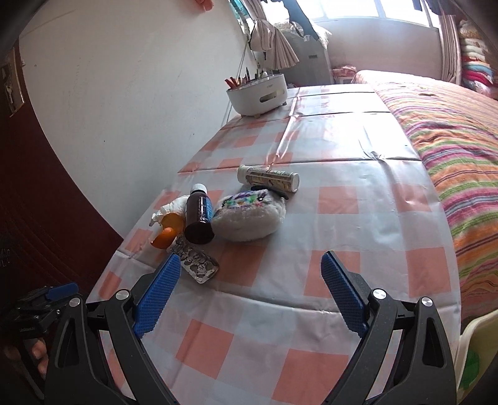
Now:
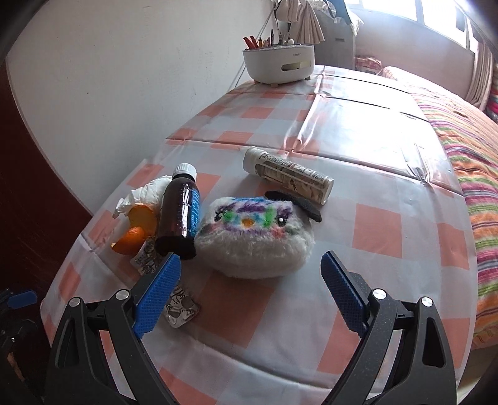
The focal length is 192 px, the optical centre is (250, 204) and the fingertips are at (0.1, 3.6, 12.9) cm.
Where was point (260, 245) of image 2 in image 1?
[248, 212]
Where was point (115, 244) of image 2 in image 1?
[153, 240]
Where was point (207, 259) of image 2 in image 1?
[221, 232]
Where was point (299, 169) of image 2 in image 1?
[273, 172]
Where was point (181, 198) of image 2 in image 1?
[199, 202]
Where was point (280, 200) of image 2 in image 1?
[260, 189]
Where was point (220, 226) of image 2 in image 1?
[225, 208]
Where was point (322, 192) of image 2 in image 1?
[290, 182]
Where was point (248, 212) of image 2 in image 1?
[240, 198]
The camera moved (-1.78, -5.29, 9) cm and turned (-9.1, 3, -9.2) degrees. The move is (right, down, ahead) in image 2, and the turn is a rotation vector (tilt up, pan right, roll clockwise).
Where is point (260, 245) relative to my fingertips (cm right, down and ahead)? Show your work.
Same point in image 1: (248, 212)
Lens distortion: small
Without the rotation = (248, 212) rotated by (9.1, -3, 9.2) degrees = (239, 180)
Parallax in y = 180 − 245 = -65 px
Pixels from centre = 180 − 204 = -24 px
Depth = (focal length × move down − pixels from centre × move ahead) / parallax = (192 × (-5.29) − (-24) × 9) / (-65) = (-1015.68 − (-216)) / (-65) = -799.68 / (-65) = 12.3 cm
Right of the camera = (x − centre x) × depth / focal length = (260 − 250) × 12.3 / 192 = 0.6 cm
Down from the camera = (y − centre y) × depth / focal length = (245 − 204) × 12.3 / 192 = 2.6 cm
Offset = (right, down, depth) − fingertips = (0.6, 2.6, 12.3) − (0.1, 3.6, 12.9) = (0.5, -1.0, -0.6) cm
If I closed now, would that point be between the fingertips? maybe
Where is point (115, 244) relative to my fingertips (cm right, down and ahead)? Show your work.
Same point in image 1: (153, 240)
Lens distortion: too large to triangulate
Estimated depth ≈ 15.5 cm
Right of the camera ≈ -13.7 cm
Down from the camera ≈ 4.1 cm
Offset = (right, down, depth) − fingertips = (-13.7, 4.1, 15.5) − (0.1, 3.6, 12.9) = (-13.8, 0.5, 2.6) cm
If I closed now, would that point be between the fingertips? no
